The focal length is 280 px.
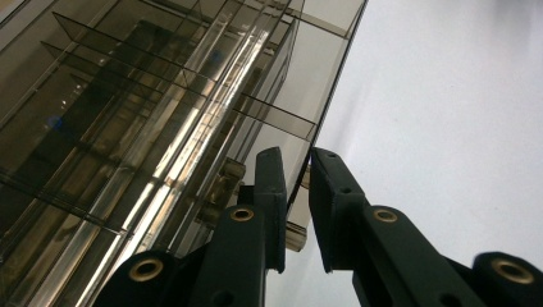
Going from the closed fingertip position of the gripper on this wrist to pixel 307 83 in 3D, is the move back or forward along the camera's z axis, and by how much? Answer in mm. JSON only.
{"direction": "forward", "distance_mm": 125}

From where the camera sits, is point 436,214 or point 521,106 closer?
point 436,214

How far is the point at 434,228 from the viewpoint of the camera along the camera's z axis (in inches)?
8.21

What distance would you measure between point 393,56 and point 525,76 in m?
0.14

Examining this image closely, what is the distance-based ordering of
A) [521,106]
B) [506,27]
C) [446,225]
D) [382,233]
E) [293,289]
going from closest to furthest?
[382,233]
[293,289]
[446,225]
[521,106]
[506,27]

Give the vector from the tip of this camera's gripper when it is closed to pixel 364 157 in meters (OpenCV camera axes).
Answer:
(0.064, -0.004, 0.108)

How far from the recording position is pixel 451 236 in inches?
8.19

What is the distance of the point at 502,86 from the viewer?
0.27m

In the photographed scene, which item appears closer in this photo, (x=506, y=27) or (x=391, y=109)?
(x=391, y=109)

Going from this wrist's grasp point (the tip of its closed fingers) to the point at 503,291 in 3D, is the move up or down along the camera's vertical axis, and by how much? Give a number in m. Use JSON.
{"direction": "down", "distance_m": 0.017}

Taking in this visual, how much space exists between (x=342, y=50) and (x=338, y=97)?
0.05 meters

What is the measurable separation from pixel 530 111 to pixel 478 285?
296 millimetres

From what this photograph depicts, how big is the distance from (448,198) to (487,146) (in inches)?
2.63

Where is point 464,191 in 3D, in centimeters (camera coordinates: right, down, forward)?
(15.5, 3.0, 22.2)

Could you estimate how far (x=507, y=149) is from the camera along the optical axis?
241 mm

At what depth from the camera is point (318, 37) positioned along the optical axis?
0.26m

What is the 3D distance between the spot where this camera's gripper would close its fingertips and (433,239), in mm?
155

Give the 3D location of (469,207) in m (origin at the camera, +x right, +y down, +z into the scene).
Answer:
(0.156, 0.043, 0.218)

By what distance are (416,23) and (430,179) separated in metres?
0.17

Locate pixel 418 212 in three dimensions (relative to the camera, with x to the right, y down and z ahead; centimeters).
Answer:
(11.2, 4.5, 21.1)

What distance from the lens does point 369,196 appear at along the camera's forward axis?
0.692 feet

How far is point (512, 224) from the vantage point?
21.8 centimetres

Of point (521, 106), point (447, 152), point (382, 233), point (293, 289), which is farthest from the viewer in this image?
point (521, 106)

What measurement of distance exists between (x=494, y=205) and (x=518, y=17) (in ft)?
0.74

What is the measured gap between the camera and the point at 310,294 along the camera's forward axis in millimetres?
183

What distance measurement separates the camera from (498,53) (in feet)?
0.92
